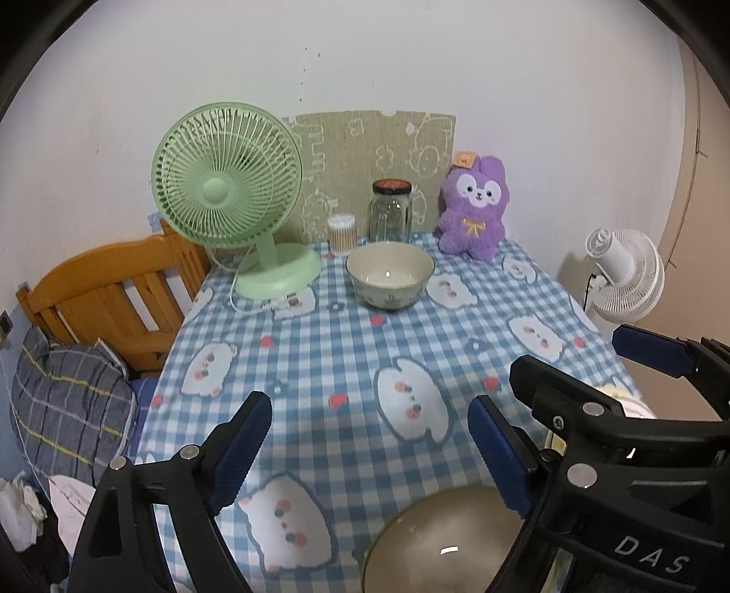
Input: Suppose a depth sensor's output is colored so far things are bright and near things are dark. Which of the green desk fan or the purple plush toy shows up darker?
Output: the green desk fan
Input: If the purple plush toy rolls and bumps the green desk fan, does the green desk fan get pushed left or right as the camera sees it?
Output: left
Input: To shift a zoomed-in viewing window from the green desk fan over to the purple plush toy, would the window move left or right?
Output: right
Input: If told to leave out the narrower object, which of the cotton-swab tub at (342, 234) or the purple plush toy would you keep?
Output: the purple plush toy
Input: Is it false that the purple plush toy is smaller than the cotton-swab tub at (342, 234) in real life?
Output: yes
